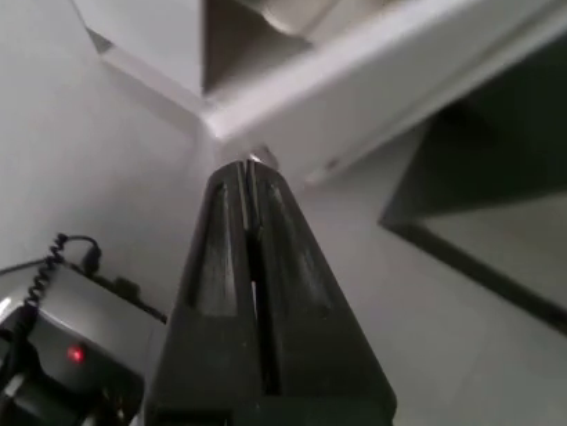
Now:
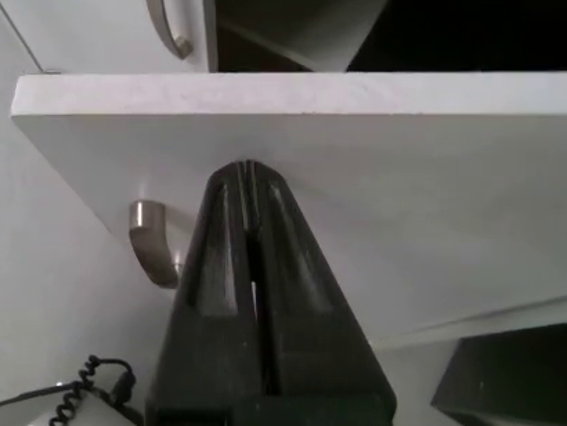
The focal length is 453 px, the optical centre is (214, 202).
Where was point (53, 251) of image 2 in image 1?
[31, 114]
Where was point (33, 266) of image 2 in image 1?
[14, 129]
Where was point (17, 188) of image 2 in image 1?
out of view
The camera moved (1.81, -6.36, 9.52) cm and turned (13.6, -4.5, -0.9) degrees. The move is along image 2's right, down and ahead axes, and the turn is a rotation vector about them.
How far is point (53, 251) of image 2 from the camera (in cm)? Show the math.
Match in image 1: (31, 114)
Lens distortion: small
Corrected for the turn = (31, 114) rotated by (-13.6, 4.5, 0.9) degrees = (75, 221)
Parallax in y = 221 − 251 = -30 px
Pixels from centre = 221 − 202 = 19 px
Depth = (focal length × move down − pixels from centre × move ahead) ÷ parallax = (453 × (-6.36) − 19 × 9.52) ÷ (-30) = (-2881.08 − 180.88) ÷ (-30) = -3061.96 ÷ (-30) = 102.1 cm
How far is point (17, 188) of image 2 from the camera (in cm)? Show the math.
Match in image 1: out of view, so can't triangulate
Estimated depth ≈ 105.5 cm
